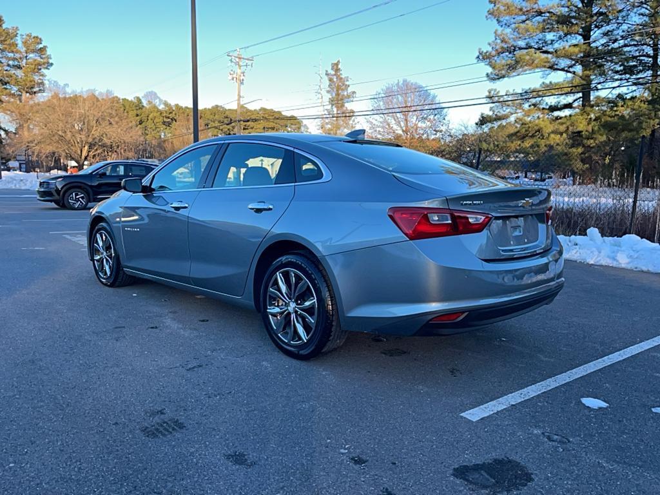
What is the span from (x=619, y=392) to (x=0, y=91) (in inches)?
2350

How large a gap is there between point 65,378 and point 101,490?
4.61 feet

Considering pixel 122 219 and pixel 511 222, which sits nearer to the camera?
pixel 511 222

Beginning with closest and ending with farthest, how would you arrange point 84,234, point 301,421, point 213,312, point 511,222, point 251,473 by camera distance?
point 251,473
point 301,421
point 511,222
point 213,312
point 84,234

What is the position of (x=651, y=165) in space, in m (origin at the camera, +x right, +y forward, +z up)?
(14.61, 24.16, 3.74)

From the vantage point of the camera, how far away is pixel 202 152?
4922 mm

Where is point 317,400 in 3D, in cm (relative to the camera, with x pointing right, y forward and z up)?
(-8, 321, -93)

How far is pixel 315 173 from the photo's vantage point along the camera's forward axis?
12.6 ft

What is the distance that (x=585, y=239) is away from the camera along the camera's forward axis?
29.0 ft

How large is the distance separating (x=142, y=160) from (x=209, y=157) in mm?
15326

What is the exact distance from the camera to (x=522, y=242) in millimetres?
3570

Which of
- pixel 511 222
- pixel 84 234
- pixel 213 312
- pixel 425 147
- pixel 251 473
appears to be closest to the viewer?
pixel 251 473

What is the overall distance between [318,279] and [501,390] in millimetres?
1382

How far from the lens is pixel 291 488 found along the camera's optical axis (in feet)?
7.68

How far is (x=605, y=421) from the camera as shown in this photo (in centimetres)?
299

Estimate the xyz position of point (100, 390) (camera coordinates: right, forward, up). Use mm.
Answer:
(-1432, 3320, -892)

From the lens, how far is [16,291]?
579cm

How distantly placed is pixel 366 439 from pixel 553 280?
6.15ft

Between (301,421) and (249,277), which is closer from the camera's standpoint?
(301,421)

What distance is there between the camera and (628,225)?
980 cm

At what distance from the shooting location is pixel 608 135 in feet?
86.2

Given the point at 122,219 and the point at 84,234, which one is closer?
the point at 122,219

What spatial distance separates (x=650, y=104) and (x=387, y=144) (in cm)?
2517
